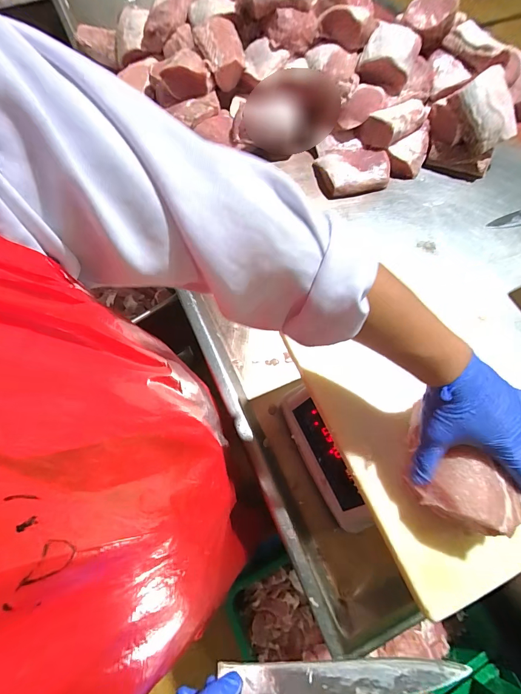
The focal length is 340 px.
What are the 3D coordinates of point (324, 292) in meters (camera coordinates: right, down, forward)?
(0.050, -0.043, 0.267)

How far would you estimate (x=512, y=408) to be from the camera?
344mm

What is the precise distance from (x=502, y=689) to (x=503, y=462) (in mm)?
689

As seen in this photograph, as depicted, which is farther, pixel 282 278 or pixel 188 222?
pixel 282 278

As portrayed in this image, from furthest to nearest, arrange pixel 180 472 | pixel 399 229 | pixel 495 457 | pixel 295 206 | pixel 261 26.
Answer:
pixel 261 26
pixel 399 229
pixel 495 457
pixel 180 472
pixel 295 206

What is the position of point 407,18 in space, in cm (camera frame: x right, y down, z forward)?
(34.7, -77.7, 80.3)

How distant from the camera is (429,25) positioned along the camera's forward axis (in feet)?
2.65

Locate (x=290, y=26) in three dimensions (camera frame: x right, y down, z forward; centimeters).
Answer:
(7.3, -79.7, 84.0)

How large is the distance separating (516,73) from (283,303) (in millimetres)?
1152

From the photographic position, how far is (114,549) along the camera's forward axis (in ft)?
0.66

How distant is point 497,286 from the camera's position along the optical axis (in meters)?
0.73

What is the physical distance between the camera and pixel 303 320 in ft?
0.96

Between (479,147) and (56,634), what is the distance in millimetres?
1093

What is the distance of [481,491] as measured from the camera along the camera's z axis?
1.110 feet

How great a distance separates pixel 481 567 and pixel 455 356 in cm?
23.7

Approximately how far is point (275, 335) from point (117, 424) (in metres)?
0.47

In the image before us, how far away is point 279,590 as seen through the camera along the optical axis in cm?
82.5

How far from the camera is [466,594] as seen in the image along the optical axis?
0.36m

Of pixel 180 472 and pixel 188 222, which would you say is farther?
pixel 180 472

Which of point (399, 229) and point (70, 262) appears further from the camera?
point (399, 229)

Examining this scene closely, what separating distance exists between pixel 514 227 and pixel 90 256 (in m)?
0.94

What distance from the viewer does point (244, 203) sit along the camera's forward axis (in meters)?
0.23

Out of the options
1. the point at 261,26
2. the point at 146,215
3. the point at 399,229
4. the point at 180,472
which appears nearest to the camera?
the point at 146,215
